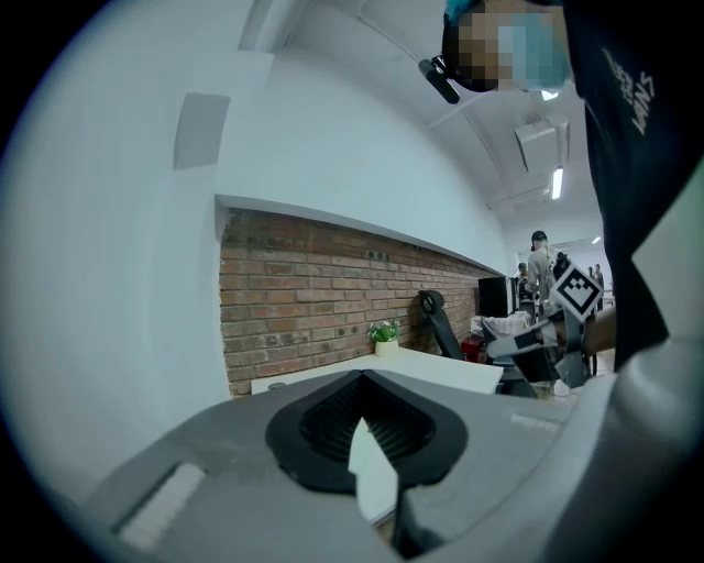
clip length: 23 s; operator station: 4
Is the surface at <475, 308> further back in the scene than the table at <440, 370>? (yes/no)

yes

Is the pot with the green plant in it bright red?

No, the pot holding the plant is a pale cream or white colour.

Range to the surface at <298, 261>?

approx. 0.696 m

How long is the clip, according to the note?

The clip is 23 seconds long.

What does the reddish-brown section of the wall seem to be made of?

It seems to be made of bricks.

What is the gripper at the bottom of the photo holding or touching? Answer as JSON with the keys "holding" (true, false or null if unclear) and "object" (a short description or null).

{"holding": null, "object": null}

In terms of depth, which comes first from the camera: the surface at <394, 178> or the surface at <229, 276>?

the surface at <229, 276>

